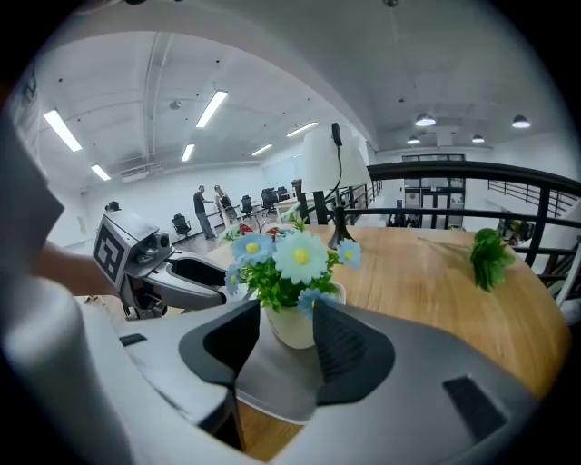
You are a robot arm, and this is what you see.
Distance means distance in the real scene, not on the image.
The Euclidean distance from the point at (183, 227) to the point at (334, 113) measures 6.47 m.
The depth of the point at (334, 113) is 3.38 m.
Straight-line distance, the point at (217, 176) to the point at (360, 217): 5.47 m.
